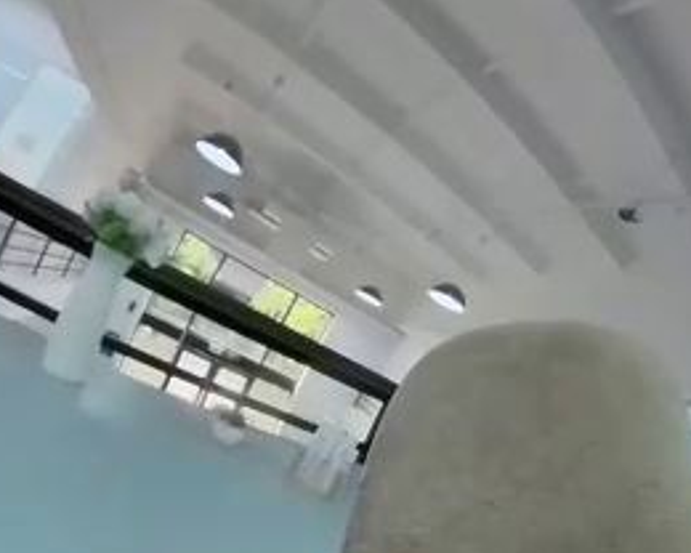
[INFO] range to pixel (x=570, y=261) (metres): 4.99
[INFO] closest between pixel (x=163, y=514) and pixel (x=522, y=216): pixel (x=163, y=514)
[INFO] estimated depth of pixel (x=524, y=150) (metres): 3.91
[INFO] pixel (x=261, y=259) depth value (metres): 7.73
[INFO] pixel (x=261, y=259) → pixel (x=652, y=219) length (metres): 6.20
